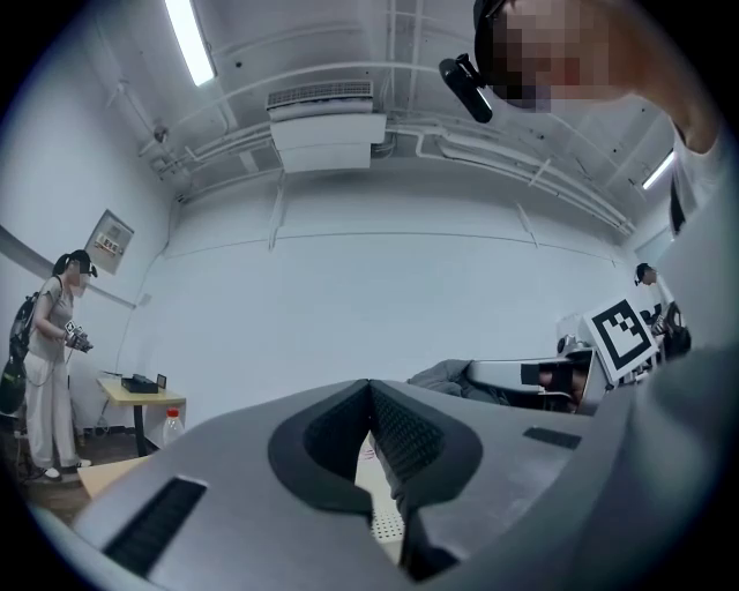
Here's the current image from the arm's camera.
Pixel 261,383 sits 100 cm from the camera.
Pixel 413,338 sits 112 cm from the camera.
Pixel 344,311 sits 118 cm from the camera.
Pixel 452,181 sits 175 cm from the camera.
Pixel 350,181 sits 173 cm from the camera.
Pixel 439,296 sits 123 cm from the camera.
